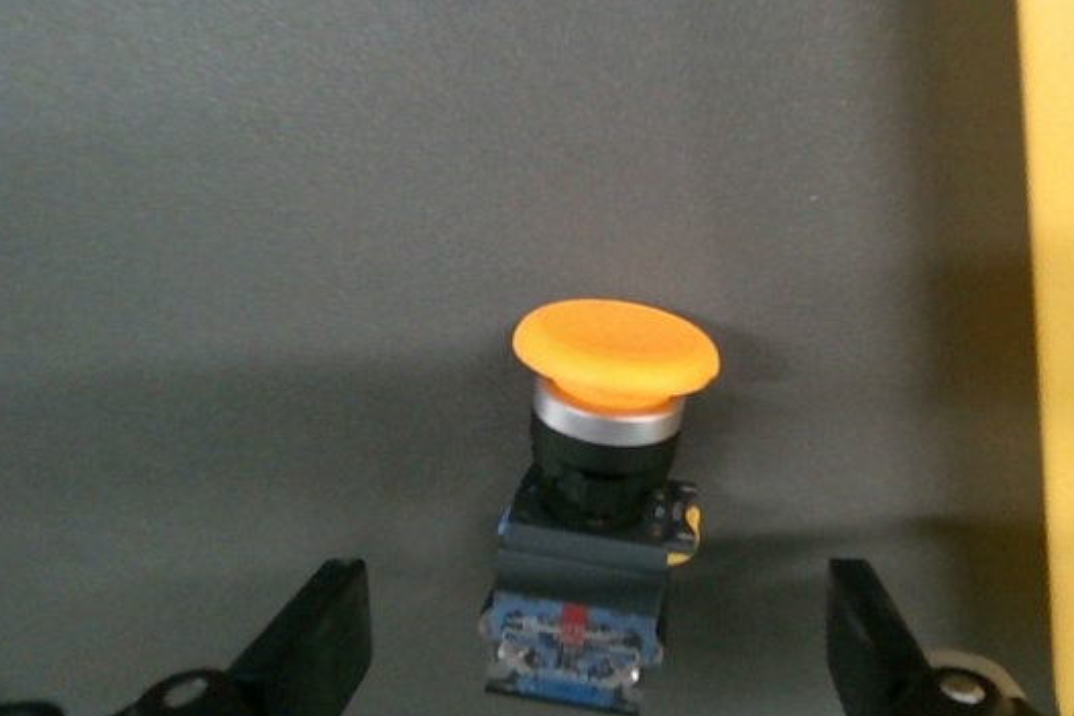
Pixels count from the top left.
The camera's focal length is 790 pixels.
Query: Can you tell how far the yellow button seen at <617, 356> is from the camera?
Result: 0.155m.
